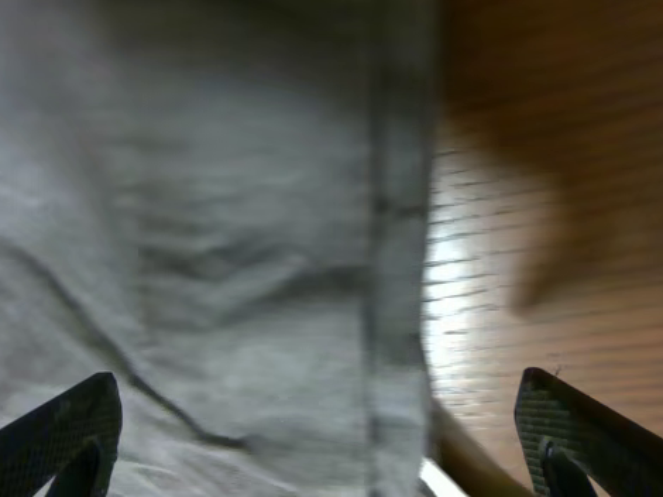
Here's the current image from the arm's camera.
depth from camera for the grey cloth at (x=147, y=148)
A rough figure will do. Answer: ~102 mm
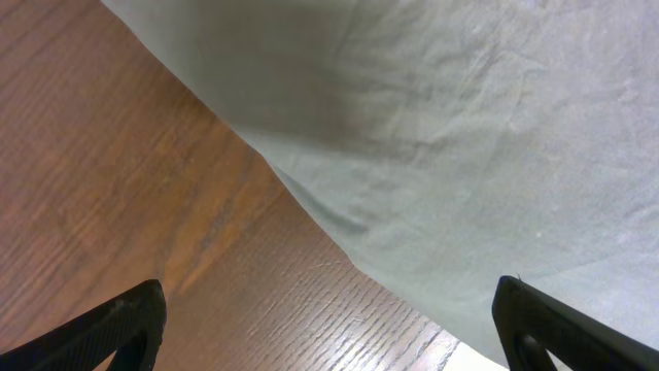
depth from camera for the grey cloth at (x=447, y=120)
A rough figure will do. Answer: ~185 mm
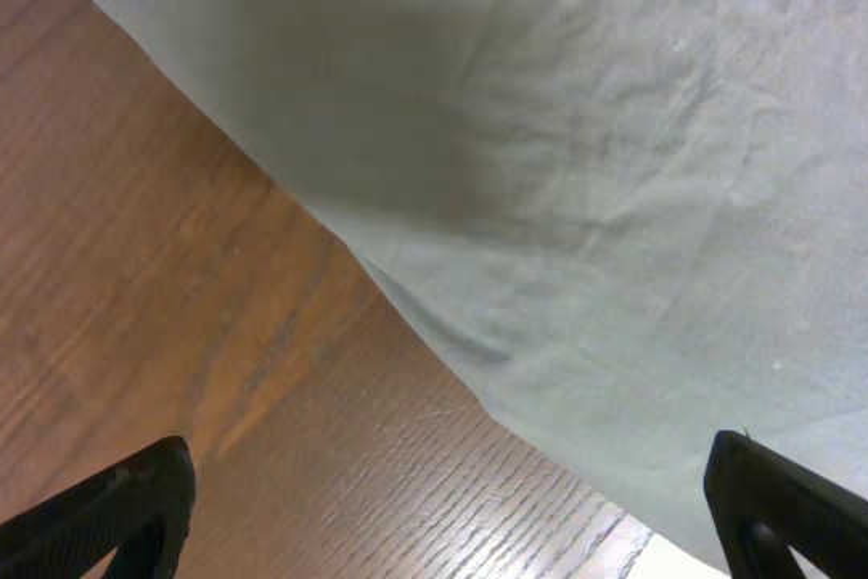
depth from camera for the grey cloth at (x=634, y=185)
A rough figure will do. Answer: ~185 mm
